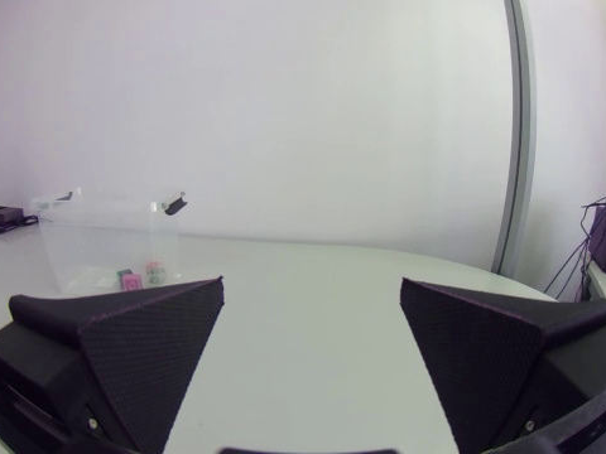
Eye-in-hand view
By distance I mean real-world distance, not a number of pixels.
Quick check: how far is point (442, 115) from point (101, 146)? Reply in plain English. 107.5 centimeters
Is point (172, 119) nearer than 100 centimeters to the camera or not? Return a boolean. true
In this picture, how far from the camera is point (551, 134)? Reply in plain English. Close to 74.5 centimeters.
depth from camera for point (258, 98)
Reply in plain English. The depth is 72.2 centimeters.
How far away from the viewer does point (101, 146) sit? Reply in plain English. 74.0 centimeters, roughly.
